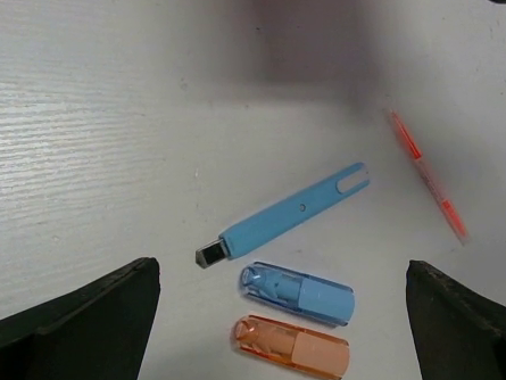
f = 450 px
Prompt: How about the blue pen at pixel (280, 217), does it exceed 40 millimetres across? (yes/no)
Response: No

Prompt: Determine whether the orange capsule is narrower than 10 millimetres. (yes/no)
Response: No

Prompt: Given the orange-pink marker at pixel (447, 208) and the blue pen at pixel (280, 217), return the one closer to the camera.
Response: The blue pen is in front.

Prompt: How far from the camera would you say the orange capsule is (mm)?
Response: The orange capsule sits about 275 millimetres away.

